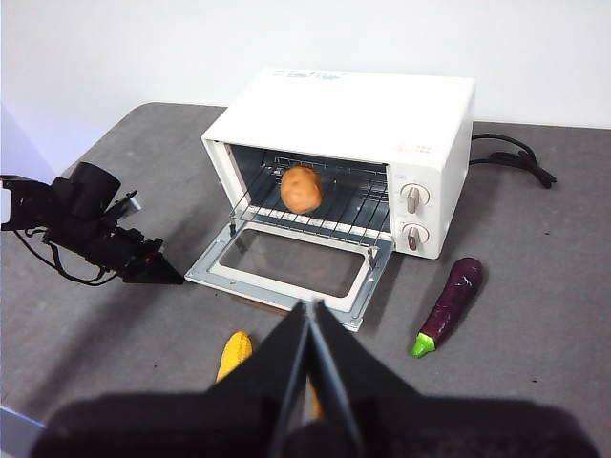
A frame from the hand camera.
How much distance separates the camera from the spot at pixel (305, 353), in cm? ~10.8 centimeters.
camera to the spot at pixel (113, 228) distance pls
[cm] ~60.6 centimeters.
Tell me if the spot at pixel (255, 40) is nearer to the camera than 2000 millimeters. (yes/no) Yes.
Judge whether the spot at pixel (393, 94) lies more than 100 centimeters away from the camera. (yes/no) No.
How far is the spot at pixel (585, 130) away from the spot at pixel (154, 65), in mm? ~972 millimeters.
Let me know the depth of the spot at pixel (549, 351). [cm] ~54.5 centimeters.
